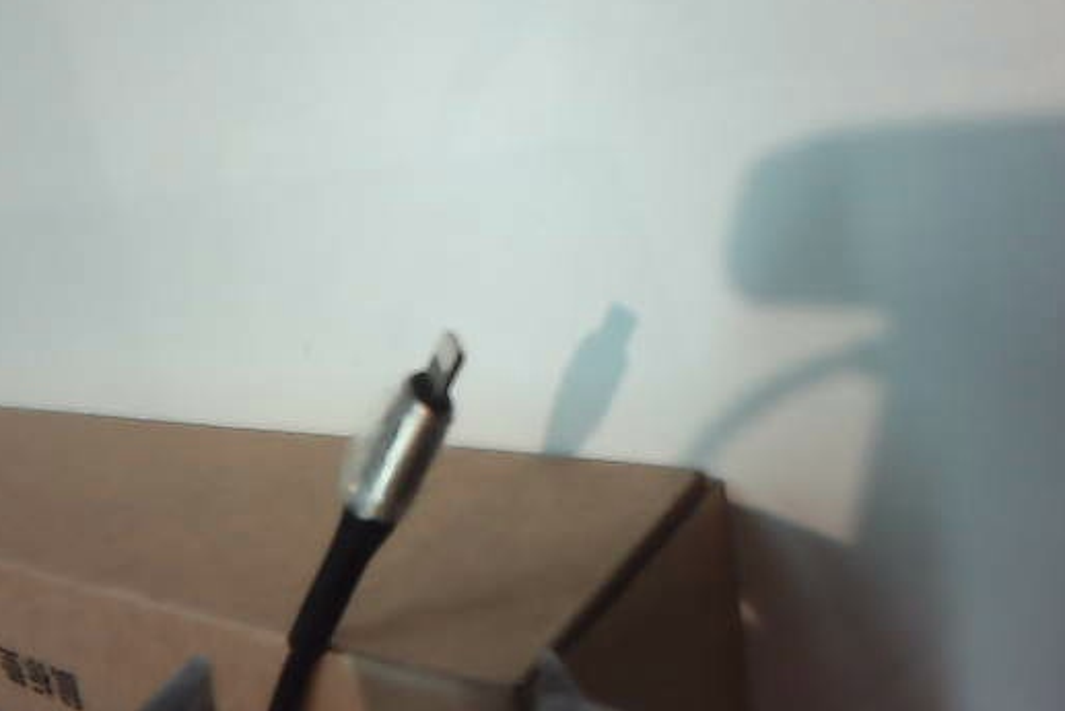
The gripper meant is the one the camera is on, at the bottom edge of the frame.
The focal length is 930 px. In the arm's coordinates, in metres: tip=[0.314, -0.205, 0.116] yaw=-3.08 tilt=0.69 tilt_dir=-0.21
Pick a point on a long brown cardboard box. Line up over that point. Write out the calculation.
Long brown cardboard box: pixel (9, 573)
Where the gripper would land: (733, 417)
Error right in the image ≈ -0.112 m
Error up in the image ≈ -0.042 m
Image right, in the arm's axes = (cos(yaw), sin(yaw)) = (cos(-3.08), sin(-3.08)) = (-0.998, -0.062)
Image up, in the arm's axes = (-sin(yaw), cos(yaw)) = (0.062, -0.998)
Move = error right * image right + error up * image up = -0.112 * (-0.998, -0.062) + (-0.042) * (0.062, -0.998) = (0.109, 0.049) m
New position = tip + move = (0.314, -0.205) + (0.109, 0.049) = (0.423, -0.156) m
Length of the move = sqrt(0.109^2 + 0.049^2) = 0.120 m
Lined up to begin with (within 0.02 m)? 0.120 >= 0.02, so no
